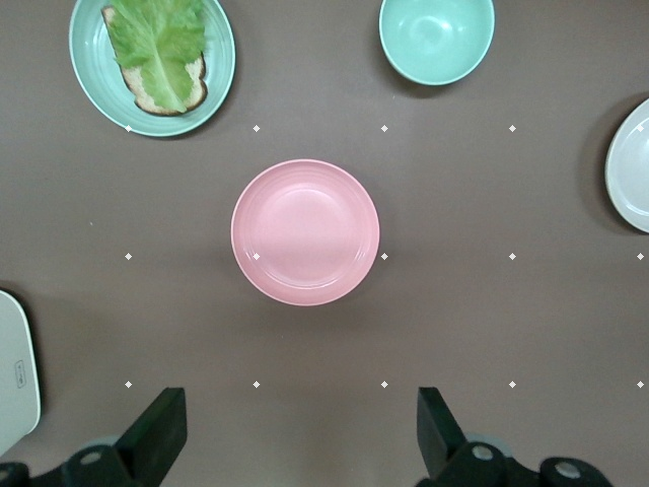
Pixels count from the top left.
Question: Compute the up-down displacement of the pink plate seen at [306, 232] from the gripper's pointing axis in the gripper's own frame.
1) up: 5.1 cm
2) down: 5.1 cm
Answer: 1)

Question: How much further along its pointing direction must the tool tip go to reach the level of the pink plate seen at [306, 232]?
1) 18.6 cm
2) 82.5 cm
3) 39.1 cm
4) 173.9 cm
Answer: 3)

